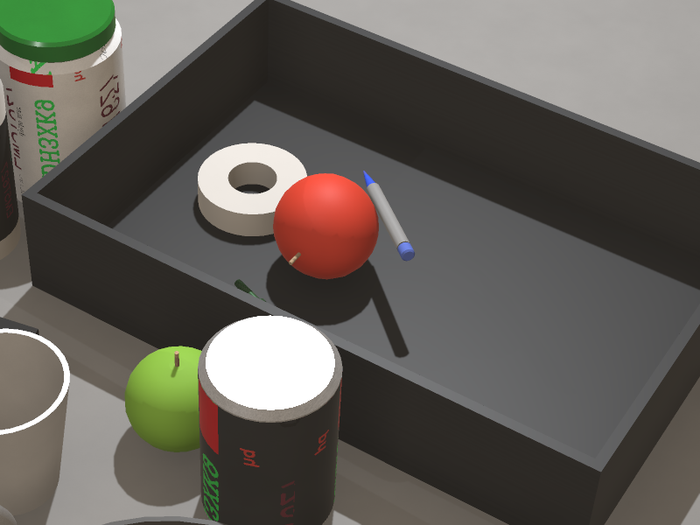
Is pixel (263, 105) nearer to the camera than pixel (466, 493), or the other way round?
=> Pixel (466, 493)
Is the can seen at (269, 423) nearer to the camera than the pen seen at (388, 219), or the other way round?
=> The can
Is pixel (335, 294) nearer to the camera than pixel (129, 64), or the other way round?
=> Pixel (335, 294)
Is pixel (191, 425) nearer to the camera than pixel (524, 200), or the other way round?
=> Pixel (191, 425)
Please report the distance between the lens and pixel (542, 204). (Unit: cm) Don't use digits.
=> One hundred twelve centimetres
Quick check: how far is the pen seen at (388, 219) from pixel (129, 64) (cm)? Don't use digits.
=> Twenty-nine centimetres
